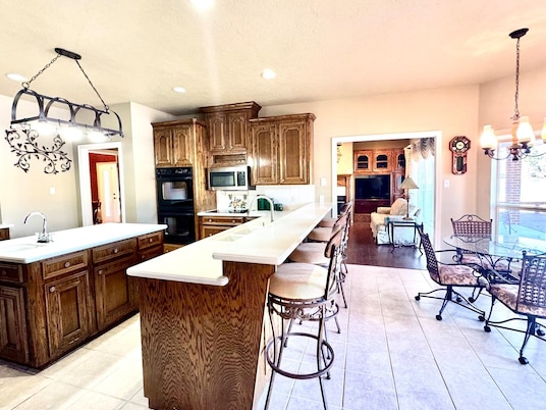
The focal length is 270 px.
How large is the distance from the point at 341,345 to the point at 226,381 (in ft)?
3.74

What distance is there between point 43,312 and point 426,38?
12.6 feet

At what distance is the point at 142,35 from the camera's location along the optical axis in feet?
7.74

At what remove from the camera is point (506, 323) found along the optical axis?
2.54 meters

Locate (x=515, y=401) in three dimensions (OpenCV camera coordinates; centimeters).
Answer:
(148, 119, 167)

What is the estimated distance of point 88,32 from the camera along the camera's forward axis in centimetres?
229

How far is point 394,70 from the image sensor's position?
3182mm

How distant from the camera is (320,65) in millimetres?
3021

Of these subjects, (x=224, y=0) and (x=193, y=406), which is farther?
(x=224, y=0)

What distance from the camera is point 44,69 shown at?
300cm

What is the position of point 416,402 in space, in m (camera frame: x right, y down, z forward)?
(0.88, 1.20, 1.69)

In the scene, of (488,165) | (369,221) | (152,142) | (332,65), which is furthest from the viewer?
(369,221)

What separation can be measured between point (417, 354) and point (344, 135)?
10.4 feet

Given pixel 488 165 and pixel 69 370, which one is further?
pixel 488 165

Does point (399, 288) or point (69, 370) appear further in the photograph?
point (399, 288)

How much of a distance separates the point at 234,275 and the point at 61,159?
15.8 ft

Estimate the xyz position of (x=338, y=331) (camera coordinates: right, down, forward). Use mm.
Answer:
(593, 1134, 2475)

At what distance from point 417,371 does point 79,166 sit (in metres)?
5.57

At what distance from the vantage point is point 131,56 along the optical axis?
9.07 feet

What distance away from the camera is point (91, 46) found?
2535mm

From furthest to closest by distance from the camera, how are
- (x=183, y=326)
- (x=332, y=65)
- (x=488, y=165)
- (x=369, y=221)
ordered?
(x=369, y=221) > (x=488, y=165) > (x=332, y=65) > (x=183, y=326)

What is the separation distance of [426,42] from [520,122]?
44.8 inches

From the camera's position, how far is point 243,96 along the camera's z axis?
4098 millimetres
